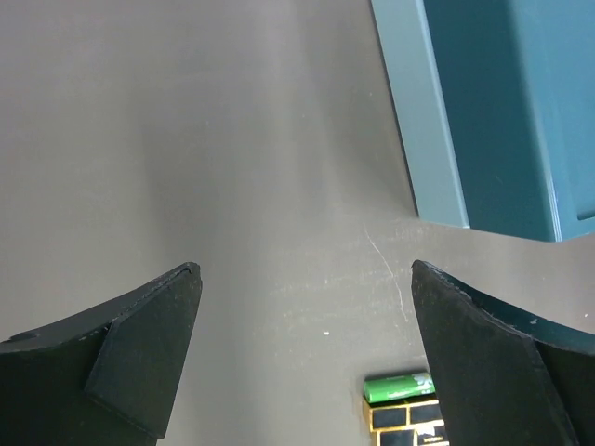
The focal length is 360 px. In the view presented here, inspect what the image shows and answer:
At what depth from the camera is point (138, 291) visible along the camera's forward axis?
0.110m

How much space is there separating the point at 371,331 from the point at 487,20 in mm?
267

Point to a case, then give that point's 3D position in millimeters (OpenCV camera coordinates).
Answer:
[404,419], at (96, 184, 338)

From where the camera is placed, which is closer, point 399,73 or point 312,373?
point 399,73

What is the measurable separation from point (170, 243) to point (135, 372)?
23.8cm

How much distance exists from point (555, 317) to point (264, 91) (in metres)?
0.372

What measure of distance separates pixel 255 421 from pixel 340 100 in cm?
31.1

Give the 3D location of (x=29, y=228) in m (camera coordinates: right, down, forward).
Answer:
(-0.231, 0.004, 0.304)

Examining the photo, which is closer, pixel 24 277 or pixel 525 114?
pixel 525 114

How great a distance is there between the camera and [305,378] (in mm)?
346

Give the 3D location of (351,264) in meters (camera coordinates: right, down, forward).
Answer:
(0.047, 0.038, 0.343)

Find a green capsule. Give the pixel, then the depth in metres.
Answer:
(398, 386), 0.341 metres

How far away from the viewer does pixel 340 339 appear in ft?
1.139

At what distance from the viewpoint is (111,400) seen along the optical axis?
0.271ft

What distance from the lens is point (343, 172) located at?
0.335 meters

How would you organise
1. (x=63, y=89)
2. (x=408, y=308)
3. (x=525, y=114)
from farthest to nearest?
(x=408, y=308) > (x=63, y=89) > (x=525, y=114)

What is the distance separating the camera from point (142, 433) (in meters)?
0.098

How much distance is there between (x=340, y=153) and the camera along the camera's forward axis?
13.14 inches

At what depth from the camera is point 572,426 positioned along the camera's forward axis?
62 mm
